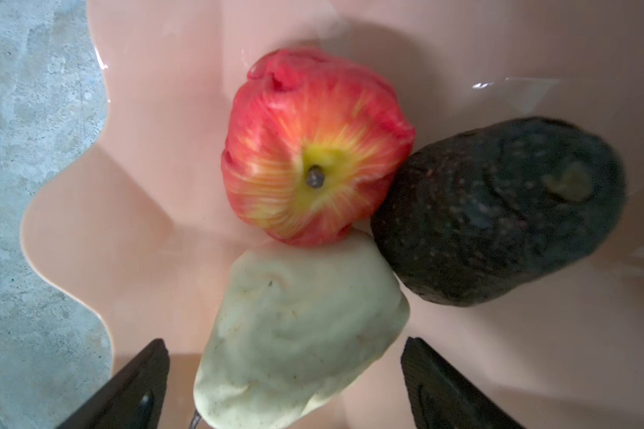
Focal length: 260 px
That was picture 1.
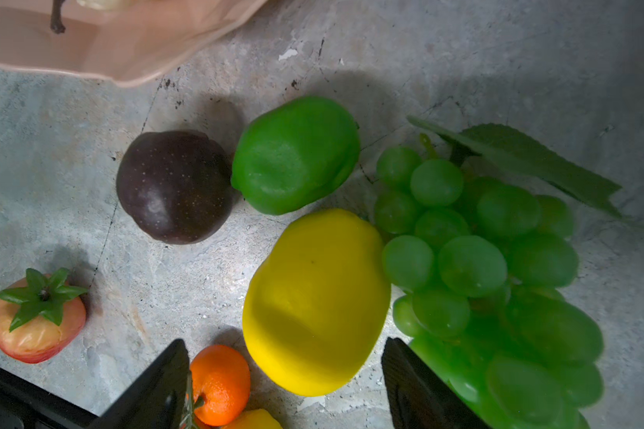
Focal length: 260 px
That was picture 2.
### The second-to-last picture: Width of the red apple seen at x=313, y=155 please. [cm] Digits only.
5.9

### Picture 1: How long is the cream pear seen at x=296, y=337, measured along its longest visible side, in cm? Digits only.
7.8

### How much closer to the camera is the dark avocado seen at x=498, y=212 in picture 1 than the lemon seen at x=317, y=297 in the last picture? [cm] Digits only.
3.3

